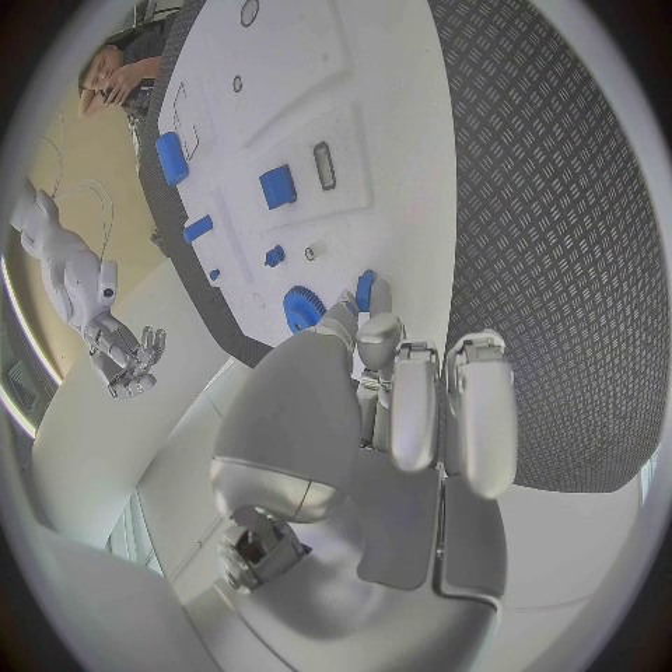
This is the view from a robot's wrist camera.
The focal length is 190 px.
what depth is the blue gear at x=297, y=307 at
Give it in mm. Leave out the unit.
191
What depth does the camera see the point at x=475, y=207 at? Give it in mm. Leave out the unit.
81
Please report the distance between the lens and the point at x=254, y=214. Give it in mm. Leave out the unit.
160
Is the point at x=419, y=202 more distant from the camera than 40 mm?
Yes
Judging by depth only, is the point at x=485, y=268 nearer to the viewer than the point at x=314, y=255?
Yes
